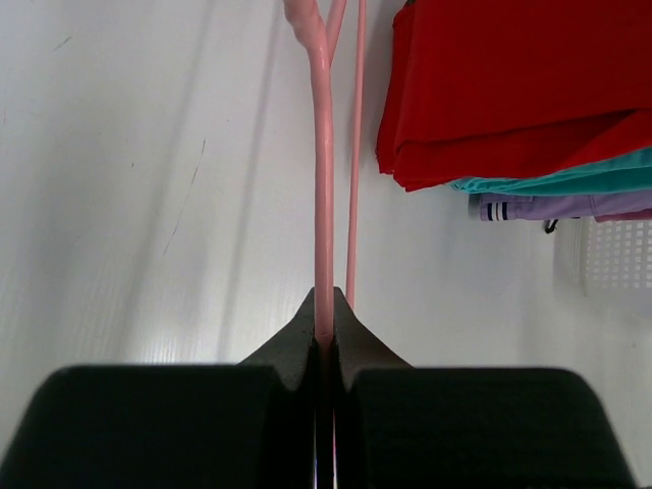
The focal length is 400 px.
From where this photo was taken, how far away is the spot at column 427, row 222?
~0.424 m

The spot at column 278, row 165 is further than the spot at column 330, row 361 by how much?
~0.269 m

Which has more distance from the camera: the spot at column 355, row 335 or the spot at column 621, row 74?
the spot at column 621, row 74

